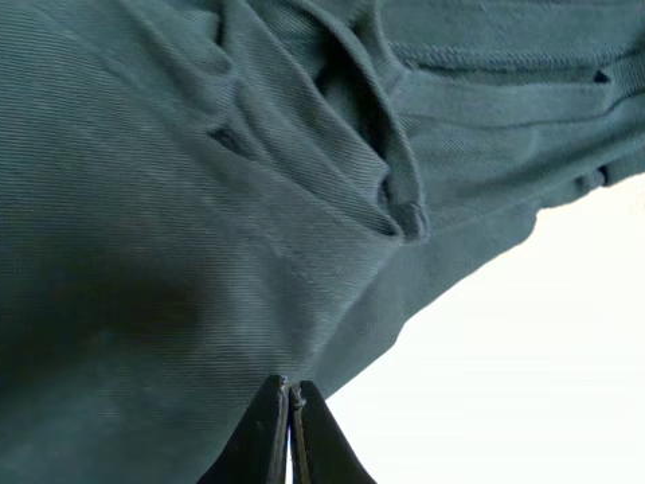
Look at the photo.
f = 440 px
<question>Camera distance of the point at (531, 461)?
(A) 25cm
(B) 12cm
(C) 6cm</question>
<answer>A</answer>
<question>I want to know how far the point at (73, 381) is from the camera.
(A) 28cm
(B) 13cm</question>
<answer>B</answer>
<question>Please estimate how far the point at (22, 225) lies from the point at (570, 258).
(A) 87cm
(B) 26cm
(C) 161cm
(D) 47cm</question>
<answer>B</answer>
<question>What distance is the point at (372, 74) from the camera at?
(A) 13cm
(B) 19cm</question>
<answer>A</answer>
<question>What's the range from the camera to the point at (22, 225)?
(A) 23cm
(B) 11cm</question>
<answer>B</answer>
